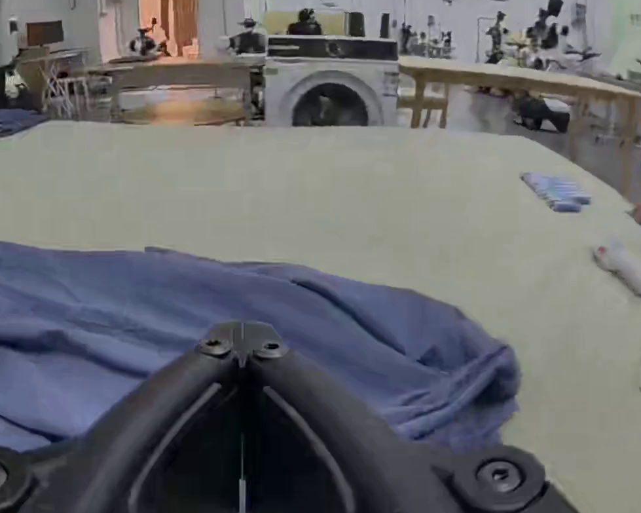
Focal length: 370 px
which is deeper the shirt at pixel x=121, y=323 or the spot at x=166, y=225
the spot at x=166, y=225

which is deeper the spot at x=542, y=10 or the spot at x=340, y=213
the spot at x=542, y=10

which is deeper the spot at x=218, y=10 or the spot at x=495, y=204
the spot at x=218, y=10

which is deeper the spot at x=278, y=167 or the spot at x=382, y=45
the spot at x=382, y=45

